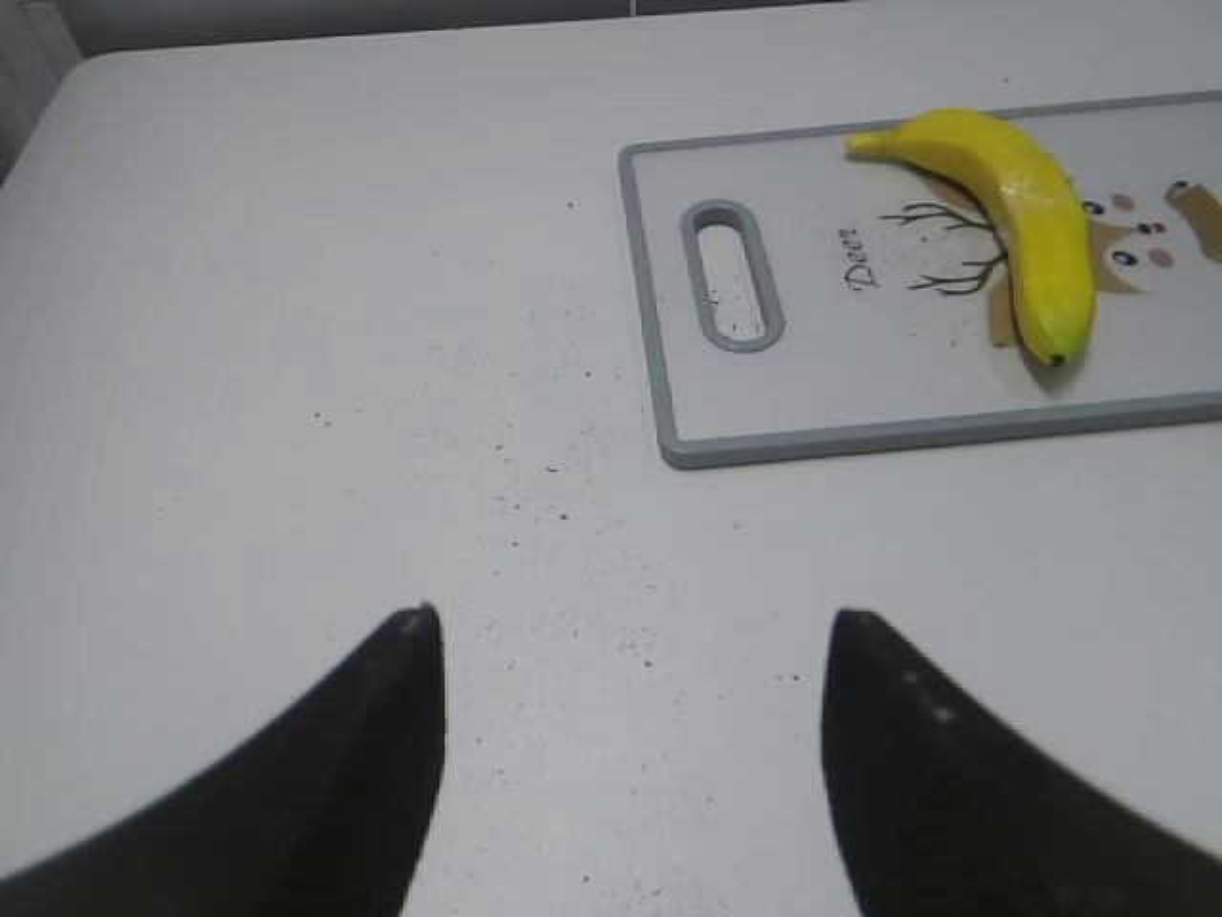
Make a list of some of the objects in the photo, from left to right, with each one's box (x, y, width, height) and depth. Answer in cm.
- gray cutting board: [621, 94, 601, 374], 45.6 cm
- yellow banana: [848, 109, 248, 256], 44.2 cm

